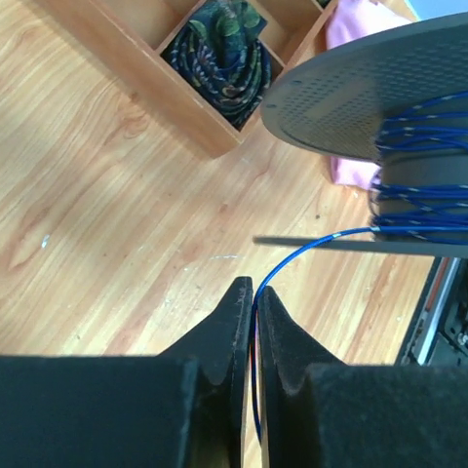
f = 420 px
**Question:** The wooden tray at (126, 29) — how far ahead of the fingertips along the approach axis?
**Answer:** 21 centimetres

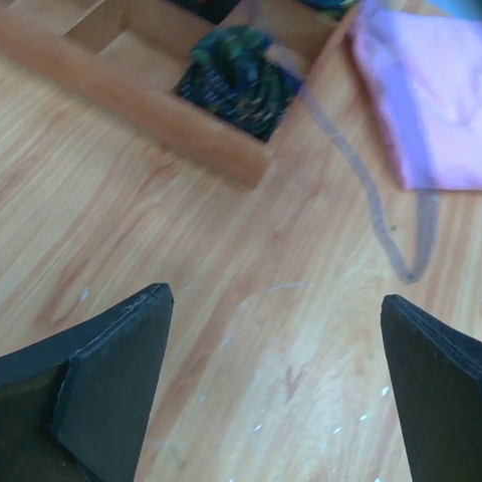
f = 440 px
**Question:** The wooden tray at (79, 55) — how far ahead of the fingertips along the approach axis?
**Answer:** 22 centimetres

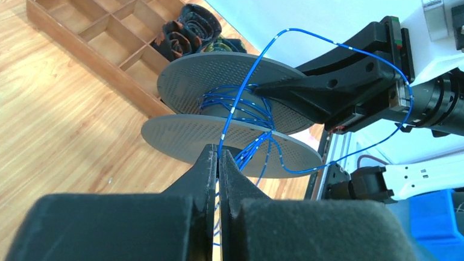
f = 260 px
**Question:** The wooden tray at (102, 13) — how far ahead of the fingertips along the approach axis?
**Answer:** 37 centimetres

